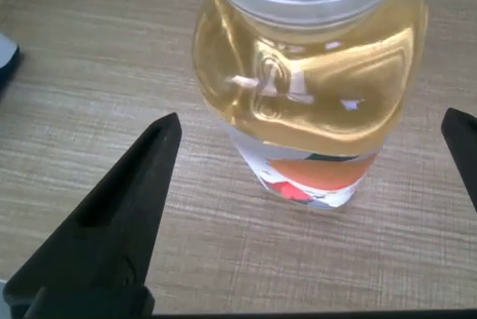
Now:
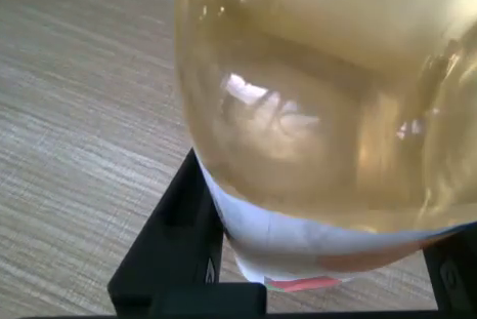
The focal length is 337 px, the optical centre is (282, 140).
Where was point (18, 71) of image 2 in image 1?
[79, 61]
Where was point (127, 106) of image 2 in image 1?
[168, 69]
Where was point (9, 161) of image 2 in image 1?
[96, 126]
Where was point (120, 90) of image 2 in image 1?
[159, 59]
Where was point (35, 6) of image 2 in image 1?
[72, 8]
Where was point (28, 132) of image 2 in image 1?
[102, 104]
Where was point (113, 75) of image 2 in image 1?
[150, 48]
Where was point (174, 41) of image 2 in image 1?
[190, 11]
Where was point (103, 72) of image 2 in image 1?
[143, 47]
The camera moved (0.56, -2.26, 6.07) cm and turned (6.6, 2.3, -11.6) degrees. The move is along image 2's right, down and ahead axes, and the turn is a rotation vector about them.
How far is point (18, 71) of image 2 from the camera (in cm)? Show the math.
Match in image 1: (79, 61)
Lens distortion: small
Corrected for the turn = (79, 61) rotated by (-6.6, -2.3, 11.6) degrees = (82, 59)
Shift in x = 82 - 18 = 64 px
Pixels from centre = 82 - 282 = -200 px
Depth = (focal length * move right - pixels from centre * move ahead) / shift = (337 * 0.56 - (-200) * 6.07) / 64 = (188.72 - (-1214)) / 64 = 1402.72 / 64 = 21.9 cm
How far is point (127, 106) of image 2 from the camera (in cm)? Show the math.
Match in image 1: (168, 69)
Lens distortion: small
Corrected for the turn = (168, 69) rotated by (-6.6, -2.3, 11.6) degrees = (168, 85)
Shift in x = 168 - 127 = 41 px
Pixels from centre = 168 - 282 = -114 px
Depth = (focal length * move right - pixels from centre * move ahead) / shift = (337 * 0.56 - (-114) * 6.07) / 41 = (188.72 - (-691.98)) / 41 = 880.7 / 41 = 21.5 cm
